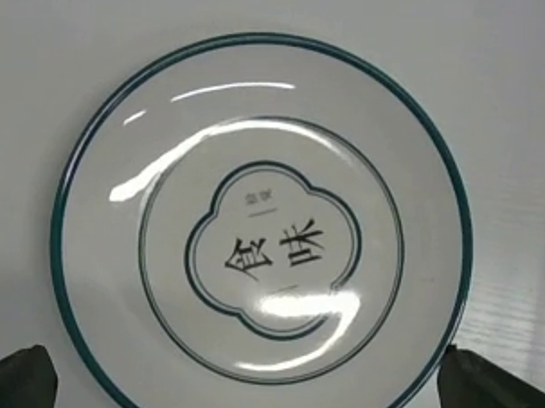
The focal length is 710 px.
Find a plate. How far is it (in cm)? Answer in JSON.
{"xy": [261, 245], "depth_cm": 31.1}
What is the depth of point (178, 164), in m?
0.30
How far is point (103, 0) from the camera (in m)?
0.30
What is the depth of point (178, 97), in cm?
30.5
